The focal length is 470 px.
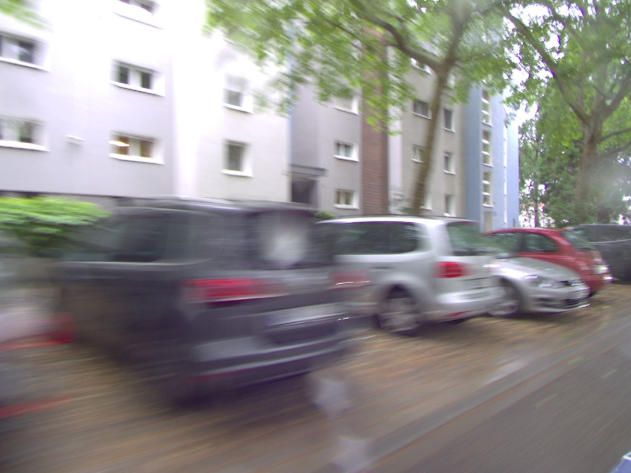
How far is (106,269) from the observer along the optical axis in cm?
447

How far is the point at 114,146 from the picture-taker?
20274 mm

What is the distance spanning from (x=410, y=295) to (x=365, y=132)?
75.0 feet

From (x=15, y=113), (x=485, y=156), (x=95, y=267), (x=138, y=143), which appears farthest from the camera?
(x=485, y=156)

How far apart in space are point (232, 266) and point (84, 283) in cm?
229

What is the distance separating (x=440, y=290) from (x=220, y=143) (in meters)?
14.6

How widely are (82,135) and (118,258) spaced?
14220 millimetres

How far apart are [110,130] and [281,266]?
52.7 feet

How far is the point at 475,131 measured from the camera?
3300cm

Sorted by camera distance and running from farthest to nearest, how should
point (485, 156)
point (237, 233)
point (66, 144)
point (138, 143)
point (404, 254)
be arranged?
point (485, 156), point (138, 143), point (66, 144), point (404, 254), point (237, 233)

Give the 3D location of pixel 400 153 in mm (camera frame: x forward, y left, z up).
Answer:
(27671, -4851, 4617)

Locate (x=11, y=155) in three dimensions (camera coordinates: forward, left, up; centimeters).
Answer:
(1456, 1018, 262)

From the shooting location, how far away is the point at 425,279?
21.0 ft

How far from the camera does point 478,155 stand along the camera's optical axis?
32.9m

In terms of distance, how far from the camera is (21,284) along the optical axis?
2559 millimetres

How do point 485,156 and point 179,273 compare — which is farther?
point 485,156

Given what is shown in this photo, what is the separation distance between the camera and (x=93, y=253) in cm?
537

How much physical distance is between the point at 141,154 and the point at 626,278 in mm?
19131

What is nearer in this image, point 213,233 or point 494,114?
point 213,233

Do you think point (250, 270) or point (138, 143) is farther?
point (138, 143)

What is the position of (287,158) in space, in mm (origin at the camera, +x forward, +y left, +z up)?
(21856, 1355, 3540)

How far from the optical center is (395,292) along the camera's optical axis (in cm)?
668

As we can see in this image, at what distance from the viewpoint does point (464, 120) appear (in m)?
33.0
